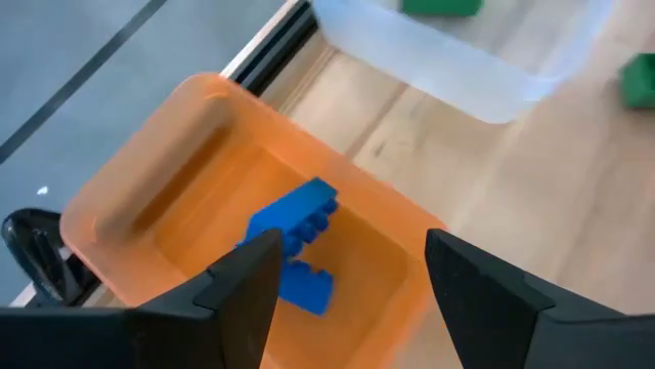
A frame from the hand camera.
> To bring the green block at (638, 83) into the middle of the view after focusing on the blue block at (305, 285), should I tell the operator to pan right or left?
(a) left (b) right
b
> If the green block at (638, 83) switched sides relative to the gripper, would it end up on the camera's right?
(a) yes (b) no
b
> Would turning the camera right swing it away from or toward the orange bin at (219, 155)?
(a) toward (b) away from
b
